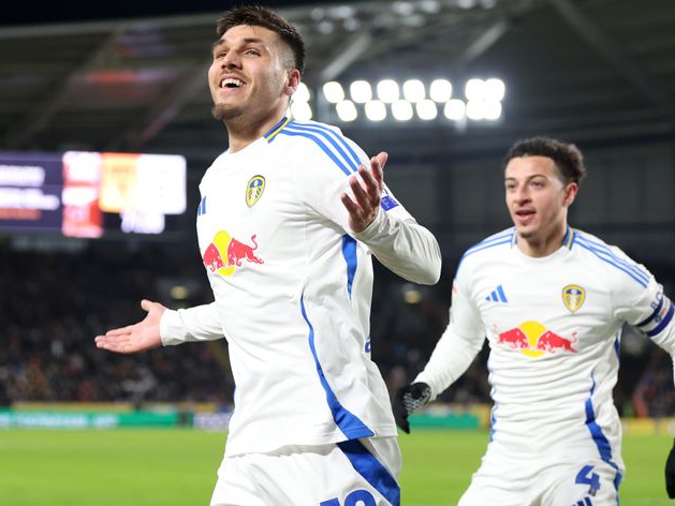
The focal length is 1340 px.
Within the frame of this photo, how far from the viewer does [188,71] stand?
1405 inches

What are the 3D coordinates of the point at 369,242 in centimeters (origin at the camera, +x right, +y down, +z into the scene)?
(9, -3, 388)

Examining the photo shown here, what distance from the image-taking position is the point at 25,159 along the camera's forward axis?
33327 millimetres

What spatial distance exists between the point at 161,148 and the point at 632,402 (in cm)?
1850

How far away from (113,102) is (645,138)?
19949 mm

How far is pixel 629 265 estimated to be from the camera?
631cm

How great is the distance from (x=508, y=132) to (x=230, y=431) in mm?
45357

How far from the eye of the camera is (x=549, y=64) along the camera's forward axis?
4239 centimetres

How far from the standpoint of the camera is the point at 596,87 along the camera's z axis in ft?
145

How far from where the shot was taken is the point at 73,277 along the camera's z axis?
4564cm

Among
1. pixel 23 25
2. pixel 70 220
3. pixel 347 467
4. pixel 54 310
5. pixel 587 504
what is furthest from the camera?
pixel 54 310

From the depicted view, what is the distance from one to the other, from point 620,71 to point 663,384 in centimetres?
956

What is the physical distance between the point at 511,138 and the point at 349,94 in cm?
1495

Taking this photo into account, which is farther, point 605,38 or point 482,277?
point 605,38

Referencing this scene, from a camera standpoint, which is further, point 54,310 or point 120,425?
point 54,310

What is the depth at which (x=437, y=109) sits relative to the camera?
119 ft

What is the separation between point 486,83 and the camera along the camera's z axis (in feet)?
116

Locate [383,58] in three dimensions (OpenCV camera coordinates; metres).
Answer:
(1.33, -5.62, 38.68)

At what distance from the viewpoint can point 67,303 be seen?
43957 mm

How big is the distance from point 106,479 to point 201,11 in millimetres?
13840

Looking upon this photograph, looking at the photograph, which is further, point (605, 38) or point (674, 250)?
point (674, 250)

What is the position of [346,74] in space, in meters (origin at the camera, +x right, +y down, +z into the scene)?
(0.26, -5.34, 40.02)

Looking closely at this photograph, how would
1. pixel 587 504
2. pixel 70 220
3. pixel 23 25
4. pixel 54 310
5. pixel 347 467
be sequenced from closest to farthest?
1. pixel 347 467
2. pixel 587 504
3. pixel 23 25
4. pixel 70 220
5. pixel 54 310
